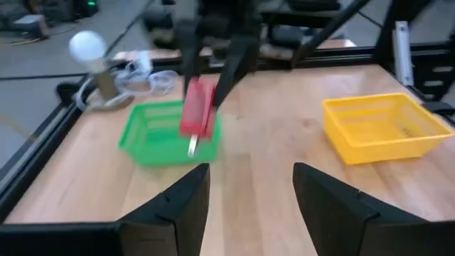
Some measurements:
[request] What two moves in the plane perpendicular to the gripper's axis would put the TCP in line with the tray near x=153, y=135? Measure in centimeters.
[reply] left by 15.2 cm, then down by 9.8 cm
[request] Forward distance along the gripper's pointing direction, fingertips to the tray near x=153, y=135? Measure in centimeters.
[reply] 29.8 cm
